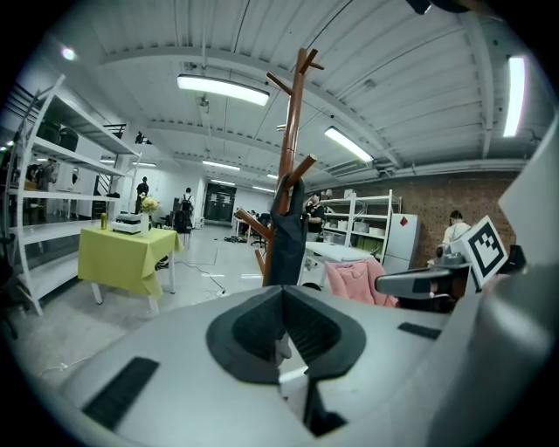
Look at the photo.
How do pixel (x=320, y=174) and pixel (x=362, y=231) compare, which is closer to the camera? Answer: pixel (x=362, y=231)
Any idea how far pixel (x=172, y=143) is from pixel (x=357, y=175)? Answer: 5.47 m
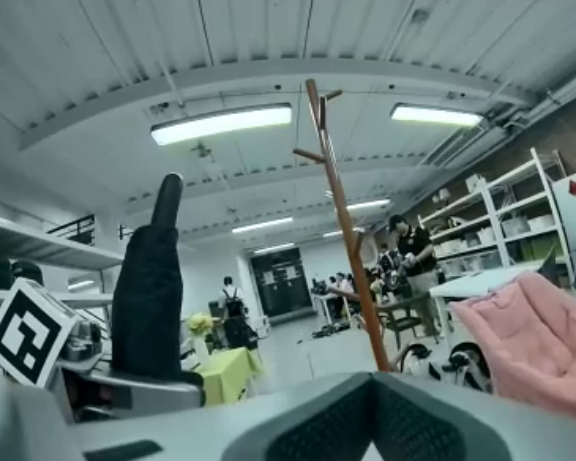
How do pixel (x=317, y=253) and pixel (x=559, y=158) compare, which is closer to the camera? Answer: pixel (x=559, y=158)
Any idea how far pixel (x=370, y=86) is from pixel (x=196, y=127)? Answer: 1.66 m
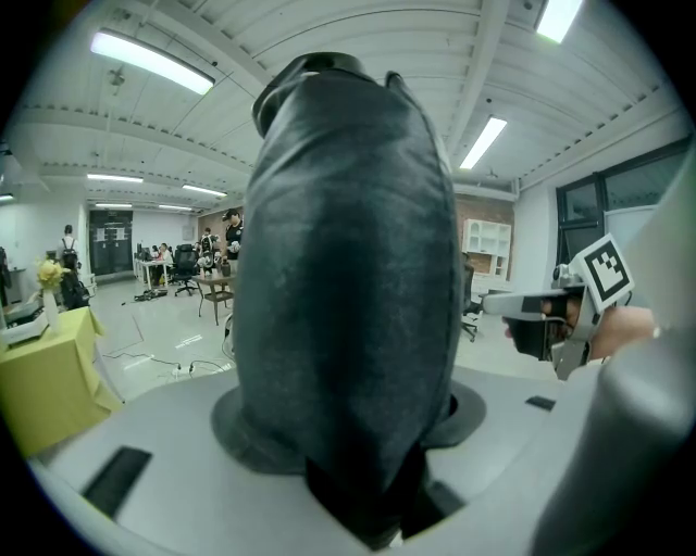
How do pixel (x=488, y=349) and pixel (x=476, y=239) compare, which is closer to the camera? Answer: pixel (x=488, y=349)
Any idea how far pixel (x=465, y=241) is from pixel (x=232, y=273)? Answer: 4.52 m
